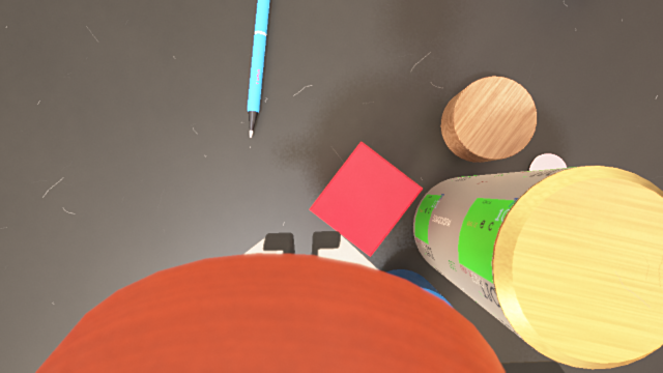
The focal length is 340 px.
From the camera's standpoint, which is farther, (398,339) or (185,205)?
(185,205)

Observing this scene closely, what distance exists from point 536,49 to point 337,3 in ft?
0.45

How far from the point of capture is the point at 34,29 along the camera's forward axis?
23.2 centimetres

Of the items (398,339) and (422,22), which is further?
(422,22)

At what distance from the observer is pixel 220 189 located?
23.0 cm

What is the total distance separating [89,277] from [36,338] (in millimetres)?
55

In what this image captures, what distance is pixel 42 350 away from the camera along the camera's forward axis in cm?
23.1

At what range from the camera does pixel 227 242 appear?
0.23 meters

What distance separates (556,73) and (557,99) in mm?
18

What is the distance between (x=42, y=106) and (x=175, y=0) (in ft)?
0.38

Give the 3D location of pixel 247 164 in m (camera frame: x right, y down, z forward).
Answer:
(-0.057, -0.015, 0.230)

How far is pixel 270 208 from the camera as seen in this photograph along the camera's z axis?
0.753ft

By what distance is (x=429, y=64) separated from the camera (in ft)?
0.75

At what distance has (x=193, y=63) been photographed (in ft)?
0.76

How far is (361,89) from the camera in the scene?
0.23 metres

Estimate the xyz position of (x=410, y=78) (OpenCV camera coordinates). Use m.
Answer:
(0.053, -0.073, 0.229)
